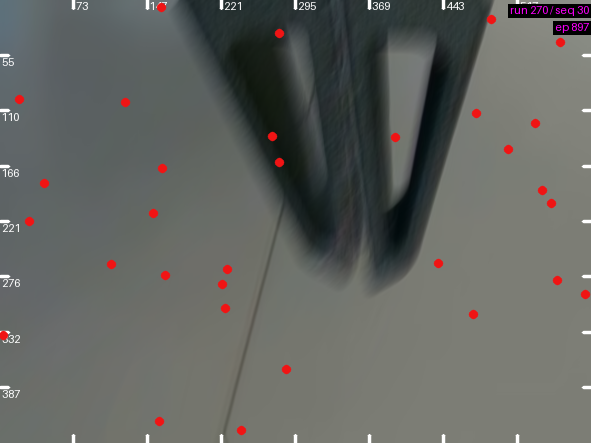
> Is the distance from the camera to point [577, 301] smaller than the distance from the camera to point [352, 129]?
No.
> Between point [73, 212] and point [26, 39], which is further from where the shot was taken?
Point [26, 39].
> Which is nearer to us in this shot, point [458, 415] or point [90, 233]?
Point [458, 415].
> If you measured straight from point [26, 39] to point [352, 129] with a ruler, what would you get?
Around 0.420 m.
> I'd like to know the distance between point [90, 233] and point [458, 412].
Around 0.171 m.
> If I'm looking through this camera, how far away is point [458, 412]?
Around 0.255 m.
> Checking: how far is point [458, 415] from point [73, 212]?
Around 0.188 m.
